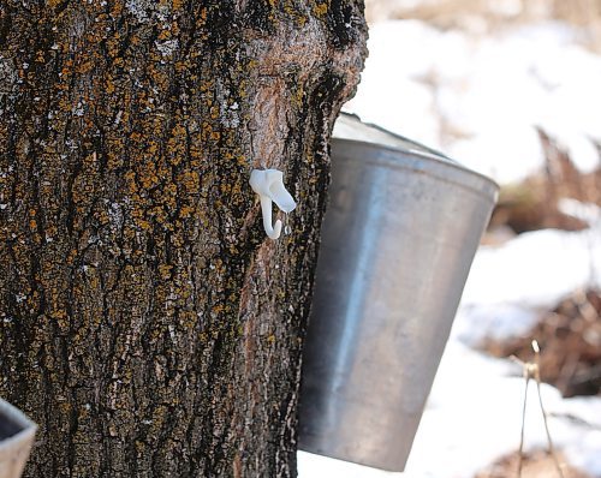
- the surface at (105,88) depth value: 1.092 m
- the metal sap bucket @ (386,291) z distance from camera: 1.327 m
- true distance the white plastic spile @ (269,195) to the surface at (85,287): 0.161 m
